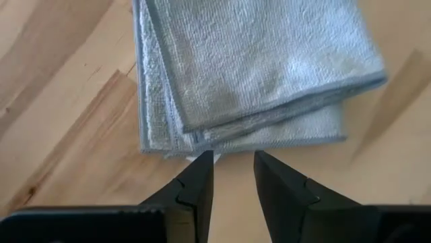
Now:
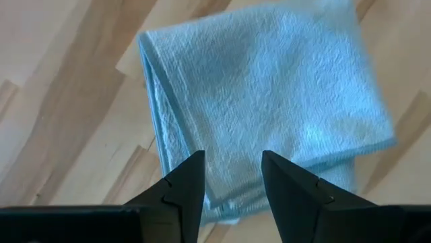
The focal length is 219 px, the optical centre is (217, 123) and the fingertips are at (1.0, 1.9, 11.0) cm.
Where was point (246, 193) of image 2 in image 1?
[223, 126]
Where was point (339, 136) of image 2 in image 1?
[324, 69]
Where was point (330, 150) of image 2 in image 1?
[316, 83]
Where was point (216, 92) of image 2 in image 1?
[198, 12]
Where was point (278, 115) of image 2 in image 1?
[262, 46]
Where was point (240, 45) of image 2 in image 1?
out of view
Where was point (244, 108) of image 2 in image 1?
[226, 34]
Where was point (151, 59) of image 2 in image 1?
out of view
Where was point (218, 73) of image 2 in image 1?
out of view
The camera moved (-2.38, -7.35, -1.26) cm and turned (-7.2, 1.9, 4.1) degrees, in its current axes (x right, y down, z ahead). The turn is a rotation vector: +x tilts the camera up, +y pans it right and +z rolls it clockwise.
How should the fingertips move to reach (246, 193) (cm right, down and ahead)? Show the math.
Same point in image 1: (223, 126)
Lens distortion: small
With the camera's turn undone = (223, 126) rotated by (7.2, -1.9, -4.1) degrees = (215, 98)
Disparity in y = 98 - 193 = -95 px
Pixels from centre = 98 - 123 = -25 px
Depth = (focal length · move down - pixels from centre · move ahead) / disparity = (219 · (-7.35) - (-25) · (-1.26)) / (-95) = (-1609.65 - 31.5) / (-95) = -1641.15 / (-95) = 17.3 cm
Right of the camera = (x - centre x) · depth / focal length = (246 - 217) · 17.3 / 219 = 2.3 cm
Down from the camera = (y - centre y) · depth / focal length = (193 - 123) · 17.3 / 219 = 5.5 cm
Offset = (right, down, depth) - fingertips = (2.3, 5.5, 17.3) - (1.0, 1.9, 11.0) = (1.3, 3.6, 6.3) cm
If I closed now, would that point be between the fingertips? no
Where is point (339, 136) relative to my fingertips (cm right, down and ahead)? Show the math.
Same point in image 1: (324, 69)
Lens distortion: small
With the camera's turn undone = (324, 69) rotated by (7.2, -1.9, -4.1) degrees = (314, 32)
Disparity in y = 32 - 136 = -104 px
Pixels from centre = 32 - 123 = -91 px
Depth = (focal length · move down - pixels from centre · move ahead) / disparity = (219 · (-7.35) - (-91) · (-1.26)) / (-104) = (-1609.65 - 114.66) / (-104) = -1724.31 / (-104) = 16.6 cm
Right of the camera = (x - centre x) · depth / focal length = (339 - 217) · 16.6 / 219 = 9.2 cm
Down from the camera = (y - centre y) · depth / focal length = (136 - 123) · 16.6 / 219 = 1.0 cm
Offset = (right, down, depth) - fingertips = (9.2, 1.0, 16.6) - (1.0, 1.9, 11.0) = (8.2, -0.9, 5.6) cm
If I closed now, would that point be between the fingertips? no
